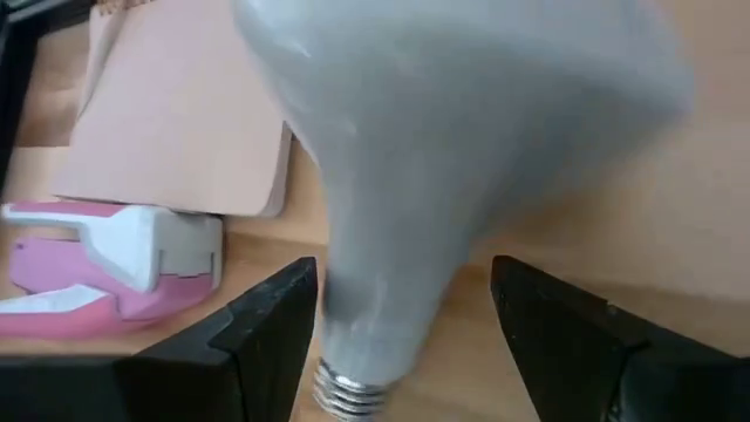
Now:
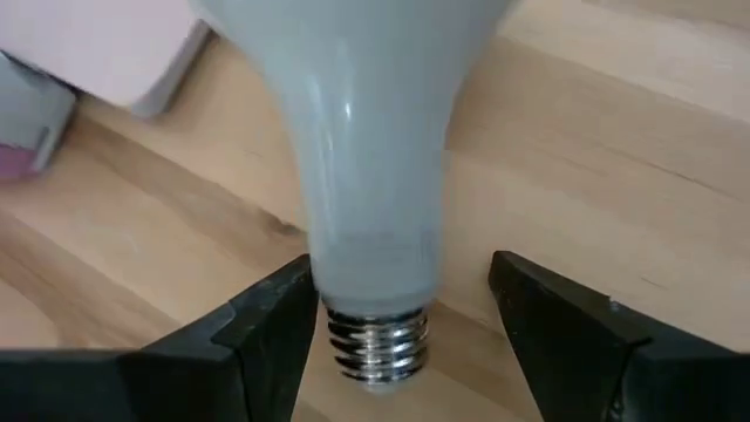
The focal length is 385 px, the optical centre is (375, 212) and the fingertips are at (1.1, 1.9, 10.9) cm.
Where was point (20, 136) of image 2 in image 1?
[198, 266]
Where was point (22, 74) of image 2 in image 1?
[187, 221]
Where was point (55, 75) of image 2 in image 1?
[207, 211]
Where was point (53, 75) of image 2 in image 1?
[206, 212]
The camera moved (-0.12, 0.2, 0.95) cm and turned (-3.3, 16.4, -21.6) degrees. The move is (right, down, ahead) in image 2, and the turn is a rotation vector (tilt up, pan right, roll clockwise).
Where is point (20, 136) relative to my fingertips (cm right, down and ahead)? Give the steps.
Match in image 1: (198, 266)
Lens distortion: small, but the parallax is too slight for a reliable depth
Estimated depth: about 12.6 cm
Right of the camera: about -11.8 cm
Down from the camera: about -2.5 cm
Offset = (right, down, depth) - fingertips = (-11.8, -2.5, 12.6) - (1.1, 1.9, 10.9) = (-12.9, -4.4, 1.7) cm
Between the fingers? no
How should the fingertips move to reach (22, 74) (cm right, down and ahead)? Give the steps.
Match in image 1: (187, 221)
Lens distortion: small, but the parallax is too slight for a reliable depth
Estimated depth: about 12.4 cm
Right of the camera = (x - centre x) * depth / focal length = (22 - 375) * 12.4 / 385 = -11.4 cm
Down from the camera = (y - centre y) * depth / focal length = (74 - 212) * 12.4 / 385 = -4.4 cm
Offset = (right, down, depth) - fingertips = (-11.4, -4.4, 12.4) - (1.1, 1.9, 10.9) = (-12.5, -6.3, 1.5) cm
Between the fingers? no
